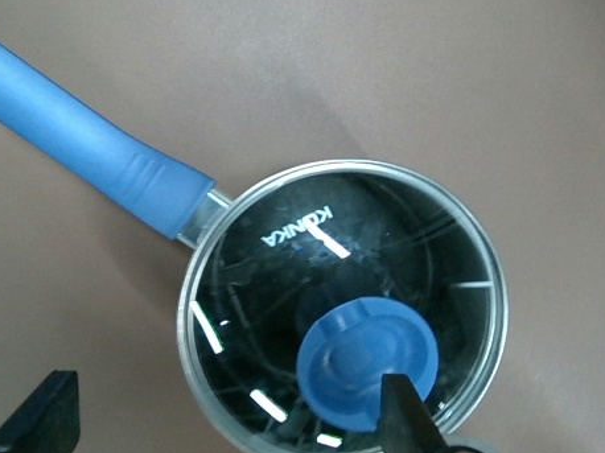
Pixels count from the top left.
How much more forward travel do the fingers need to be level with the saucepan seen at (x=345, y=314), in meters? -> 0.053 m.
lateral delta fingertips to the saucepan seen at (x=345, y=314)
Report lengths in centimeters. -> Right: 4.5 cm.
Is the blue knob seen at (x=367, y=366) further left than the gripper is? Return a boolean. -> False
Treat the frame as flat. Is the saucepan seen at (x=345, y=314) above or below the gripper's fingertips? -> Above.
